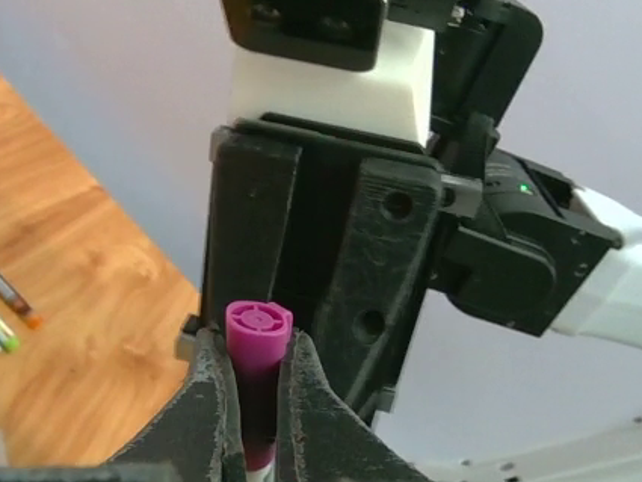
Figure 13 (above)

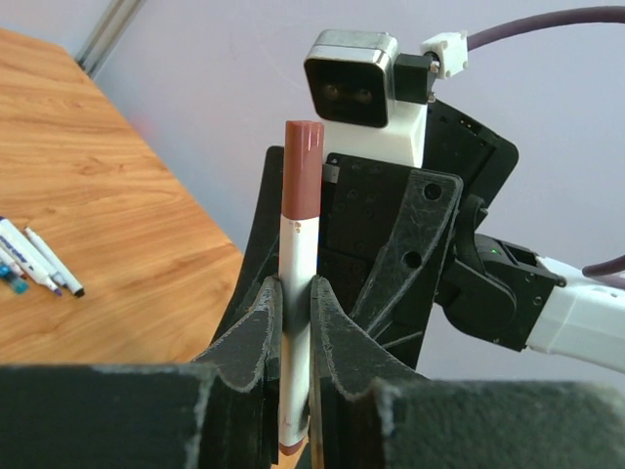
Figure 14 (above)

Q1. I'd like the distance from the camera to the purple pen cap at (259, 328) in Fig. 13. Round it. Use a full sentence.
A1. The purple pen cap at (259, 328) in Fig. 13 appears at a camera distance of 12 cm.

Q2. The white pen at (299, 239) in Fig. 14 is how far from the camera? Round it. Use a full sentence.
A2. Along the camera's viewing axis, the white pen at (299, 239) in Fig. 14 is 13 cm out.

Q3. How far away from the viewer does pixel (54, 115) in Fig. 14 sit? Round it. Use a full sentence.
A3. Seen from the camera, pixel (54, 115) in Fig. 14 lies at a depth of 55 cm.

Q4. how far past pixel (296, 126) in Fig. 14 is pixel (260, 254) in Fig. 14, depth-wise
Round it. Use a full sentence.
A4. The camera's distance to pixel (260, 254) in Fig. 14 is greater than its distance to pixel (296, 126) in Fig. 14 by 7 cm.

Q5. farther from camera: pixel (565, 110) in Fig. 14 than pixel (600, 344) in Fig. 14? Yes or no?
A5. yes

